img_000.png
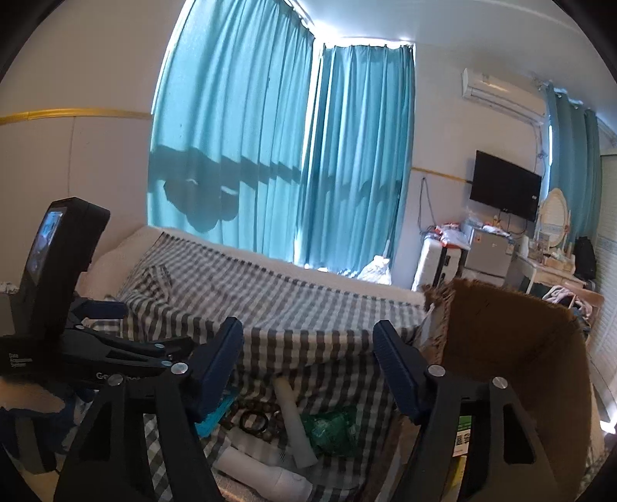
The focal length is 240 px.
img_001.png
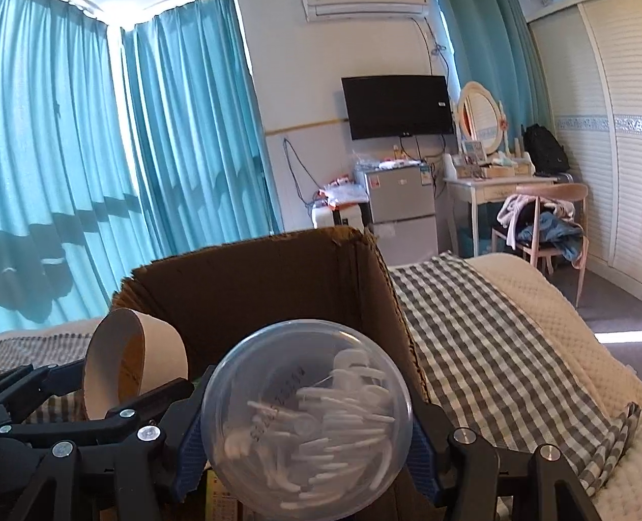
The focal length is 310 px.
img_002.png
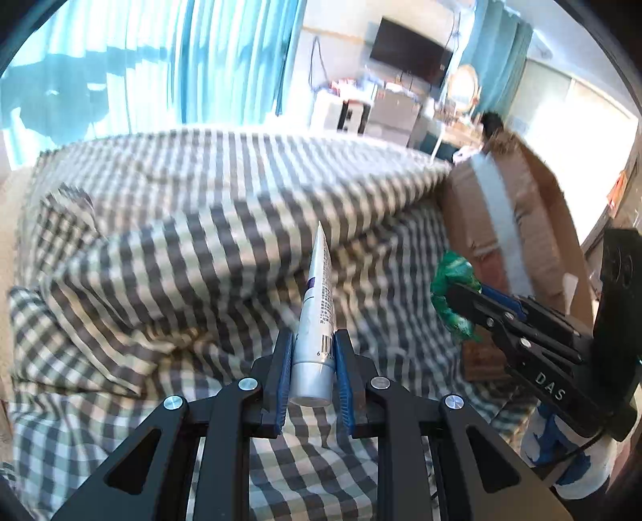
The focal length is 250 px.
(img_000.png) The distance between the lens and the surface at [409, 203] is 6 ft.
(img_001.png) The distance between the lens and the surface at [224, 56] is 6 ft.
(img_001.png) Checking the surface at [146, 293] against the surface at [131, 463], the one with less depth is the surface at [131, 463].
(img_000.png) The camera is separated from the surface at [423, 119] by 5 ft.
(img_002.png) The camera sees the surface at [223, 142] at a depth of 1 ft.
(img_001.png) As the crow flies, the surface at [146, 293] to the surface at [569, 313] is 2 ft.
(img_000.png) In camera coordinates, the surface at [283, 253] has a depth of 7 ft.
